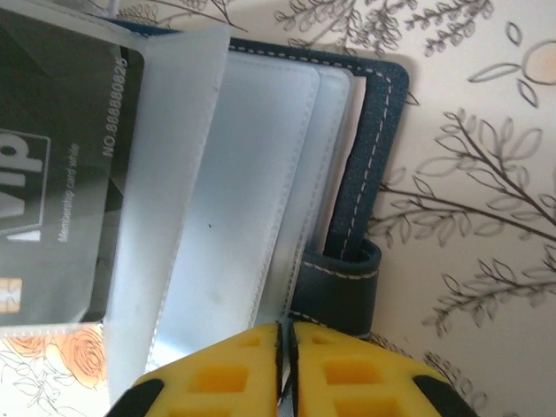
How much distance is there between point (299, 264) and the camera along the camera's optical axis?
0.085 meters

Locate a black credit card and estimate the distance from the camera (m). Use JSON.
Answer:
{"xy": [50, 172], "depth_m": 0.094}

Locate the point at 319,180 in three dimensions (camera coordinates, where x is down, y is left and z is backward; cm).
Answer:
(-0.7, -1.0, -8.3)

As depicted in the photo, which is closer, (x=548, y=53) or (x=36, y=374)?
(x=548, y=53)

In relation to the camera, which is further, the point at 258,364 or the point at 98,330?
the point at 98,330

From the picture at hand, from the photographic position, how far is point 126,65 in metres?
0.096

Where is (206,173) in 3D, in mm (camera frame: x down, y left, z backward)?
(-9, 19, -94)

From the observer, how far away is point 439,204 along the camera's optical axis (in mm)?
81

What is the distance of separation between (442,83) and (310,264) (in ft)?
0.170

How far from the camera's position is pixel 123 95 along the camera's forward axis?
0.322 ft

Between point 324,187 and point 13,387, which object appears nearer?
point 324,187

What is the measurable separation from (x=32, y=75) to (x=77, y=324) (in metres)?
0.076

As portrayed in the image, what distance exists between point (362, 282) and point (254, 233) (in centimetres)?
2.9

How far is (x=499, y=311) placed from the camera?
0.078 meters

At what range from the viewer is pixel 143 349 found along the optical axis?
0.101m

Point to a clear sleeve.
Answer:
(253,198)

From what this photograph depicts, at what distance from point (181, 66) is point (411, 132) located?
2.34 inches

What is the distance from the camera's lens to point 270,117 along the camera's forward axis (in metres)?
0.085

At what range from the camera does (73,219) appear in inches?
4.01
